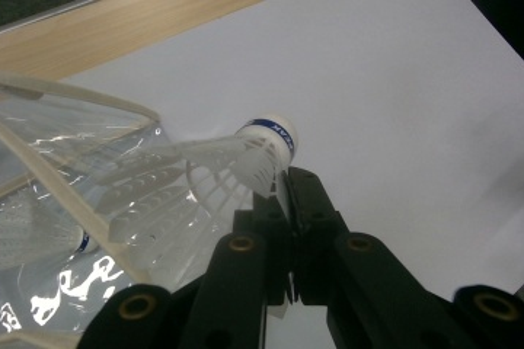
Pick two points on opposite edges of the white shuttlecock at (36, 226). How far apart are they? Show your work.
Physical size ≈ 6.8 cm
Endpoints: (29, 191), (42, 257)
Apparent size = sqrt((42 - 29)^2 + (257 - 191)^2) = 67 px
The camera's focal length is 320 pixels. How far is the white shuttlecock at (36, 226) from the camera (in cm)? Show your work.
Distance from the camera = focal length * physical size / apparent size = 320 * 6.8 / 67 = 32.5 cm
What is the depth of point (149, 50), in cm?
38.8
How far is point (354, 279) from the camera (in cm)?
6.2
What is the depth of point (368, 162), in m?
0.402
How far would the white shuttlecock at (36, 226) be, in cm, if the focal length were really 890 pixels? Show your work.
Distance from the camera = focal length * physical size / apparent size = 890 * 6.8 / 67 = 90.3 cm
